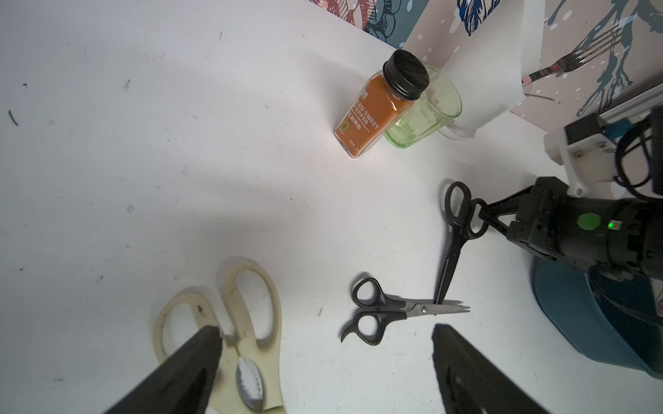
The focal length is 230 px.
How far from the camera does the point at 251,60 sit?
0.28 metres

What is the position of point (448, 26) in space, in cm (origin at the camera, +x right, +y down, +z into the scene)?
(23.2, -31.8, 44.6)

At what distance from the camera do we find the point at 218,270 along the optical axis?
18.5 centimetres

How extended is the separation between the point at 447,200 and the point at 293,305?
25.0 centimetres

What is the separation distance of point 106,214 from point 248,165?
11.0 cm

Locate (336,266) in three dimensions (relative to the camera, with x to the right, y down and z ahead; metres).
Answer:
(0.009, 0.059, 0.229)

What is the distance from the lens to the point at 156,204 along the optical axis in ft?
0.60

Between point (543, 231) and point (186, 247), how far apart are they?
1.013 feet

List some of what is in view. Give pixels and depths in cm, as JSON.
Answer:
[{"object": "teal storage box", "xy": [580, 329], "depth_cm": 30.4}]

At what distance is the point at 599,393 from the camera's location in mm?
327

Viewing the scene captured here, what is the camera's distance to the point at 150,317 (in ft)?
0.52

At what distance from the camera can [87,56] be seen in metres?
0.20

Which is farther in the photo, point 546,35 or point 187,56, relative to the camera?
point 546,35

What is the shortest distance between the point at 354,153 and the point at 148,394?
0.25m

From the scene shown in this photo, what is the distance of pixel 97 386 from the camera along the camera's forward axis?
139 millimetres

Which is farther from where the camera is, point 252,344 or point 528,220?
point 528,220

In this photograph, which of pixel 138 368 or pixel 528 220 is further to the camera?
pixel 528 220

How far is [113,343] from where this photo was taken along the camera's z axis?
14.7cm
